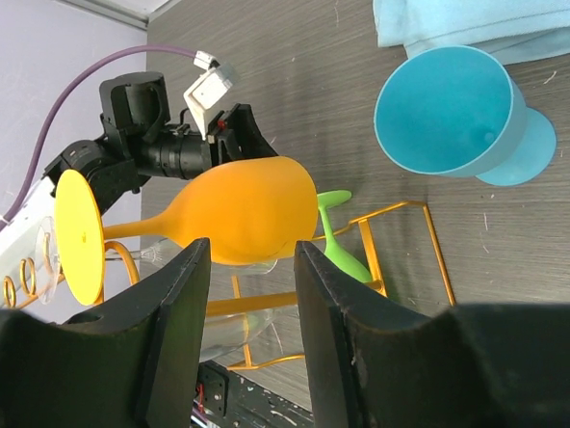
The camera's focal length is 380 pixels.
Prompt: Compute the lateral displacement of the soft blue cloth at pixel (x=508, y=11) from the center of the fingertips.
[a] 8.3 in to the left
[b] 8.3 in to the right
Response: b

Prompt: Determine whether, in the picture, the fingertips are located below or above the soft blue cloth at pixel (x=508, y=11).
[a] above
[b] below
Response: b

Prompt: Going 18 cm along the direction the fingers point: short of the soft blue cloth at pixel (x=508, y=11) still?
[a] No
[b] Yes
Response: b

